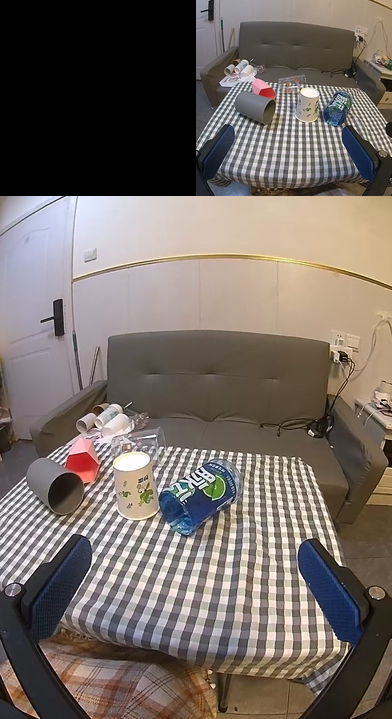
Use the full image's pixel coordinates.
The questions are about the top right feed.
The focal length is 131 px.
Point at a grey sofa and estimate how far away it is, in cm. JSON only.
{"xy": [297, 54], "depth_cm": 122.0}
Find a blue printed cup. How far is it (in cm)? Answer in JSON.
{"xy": [338, 108], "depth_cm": 32.6}
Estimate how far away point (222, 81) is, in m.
0.97
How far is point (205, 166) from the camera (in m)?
0.06
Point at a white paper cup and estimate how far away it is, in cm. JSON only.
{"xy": [307, 105], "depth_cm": 34.4}
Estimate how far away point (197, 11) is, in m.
1.11
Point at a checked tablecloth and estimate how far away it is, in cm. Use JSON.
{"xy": [292, 147], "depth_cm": 29.0}
